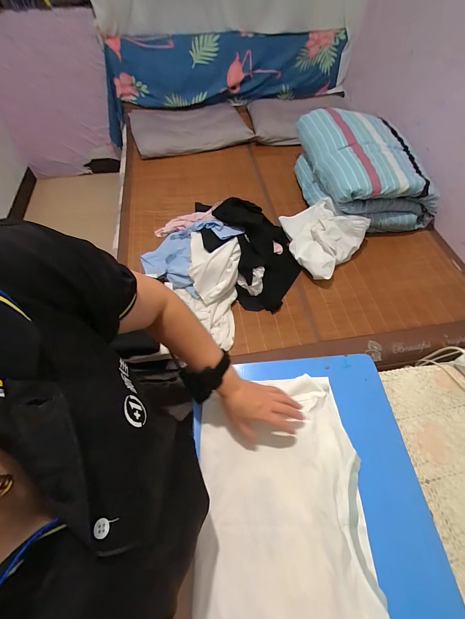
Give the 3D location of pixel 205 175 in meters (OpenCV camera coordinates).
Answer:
(-0.154, -0.774, 1.539)

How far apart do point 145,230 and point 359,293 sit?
1.01m

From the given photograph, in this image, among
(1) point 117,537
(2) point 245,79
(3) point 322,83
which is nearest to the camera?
(1) point 117,537

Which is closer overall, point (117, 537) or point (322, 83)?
point (117, 537)

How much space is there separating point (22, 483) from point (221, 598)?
40.9cm

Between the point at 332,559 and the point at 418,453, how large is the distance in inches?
10.11

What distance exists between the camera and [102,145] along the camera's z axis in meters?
2.10

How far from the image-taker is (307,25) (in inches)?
60.02

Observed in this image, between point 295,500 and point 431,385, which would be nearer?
point 295,500

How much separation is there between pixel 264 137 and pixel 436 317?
144.4 centimetres

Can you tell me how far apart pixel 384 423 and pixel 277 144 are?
174.5 cm

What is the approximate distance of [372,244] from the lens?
126.1 cm

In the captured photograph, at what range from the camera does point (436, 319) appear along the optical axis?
1070 millimetres

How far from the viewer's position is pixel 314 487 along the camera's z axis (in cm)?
46.0

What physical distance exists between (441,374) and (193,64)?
7.064ft

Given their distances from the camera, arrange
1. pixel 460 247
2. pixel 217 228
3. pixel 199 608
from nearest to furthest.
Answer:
pixel 199 608
pixel 217 228
pixel 460 247

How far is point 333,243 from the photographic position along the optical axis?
1171 millimetres

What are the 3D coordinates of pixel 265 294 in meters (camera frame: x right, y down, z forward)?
(0.136, -0.060, 1.104)

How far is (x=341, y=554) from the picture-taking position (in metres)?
0.41

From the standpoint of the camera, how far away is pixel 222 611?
1.249ft

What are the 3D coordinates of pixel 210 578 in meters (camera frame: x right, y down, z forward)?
(-0.033, 0.404, 0.401)

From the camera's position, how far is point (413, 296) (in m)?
1.11
